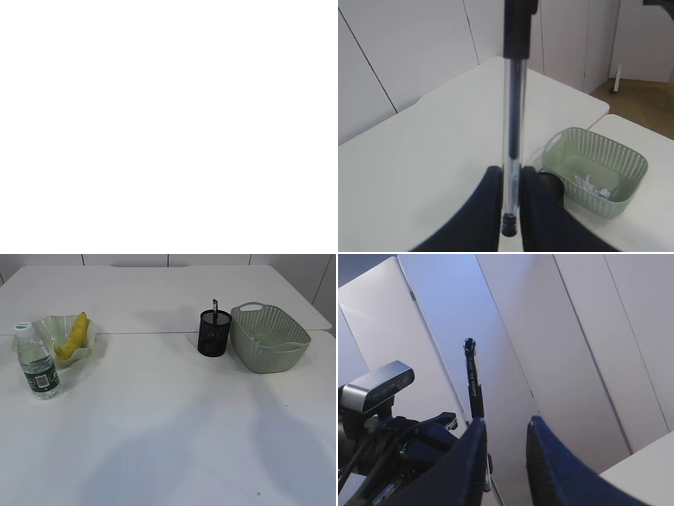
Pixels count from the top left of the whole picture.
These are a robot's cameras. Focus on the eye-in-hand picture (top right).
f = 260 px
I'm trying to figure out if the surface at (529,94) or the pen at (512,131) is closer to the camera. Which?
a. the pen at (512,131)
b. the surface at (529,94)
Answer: a
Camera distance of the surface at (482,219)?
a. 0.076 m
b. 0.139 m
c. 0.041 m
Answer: a
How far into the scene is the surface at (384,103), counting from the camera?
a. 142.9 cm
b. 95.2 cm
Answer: b
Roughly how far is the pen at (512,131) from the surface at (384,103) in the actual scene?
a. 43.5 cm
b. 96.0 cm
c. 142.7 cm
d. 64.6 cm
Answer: b
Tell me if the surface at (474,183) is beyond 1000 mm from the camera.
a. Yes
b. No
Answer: b
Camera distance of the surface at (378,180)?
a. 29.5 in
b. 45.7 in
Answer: a
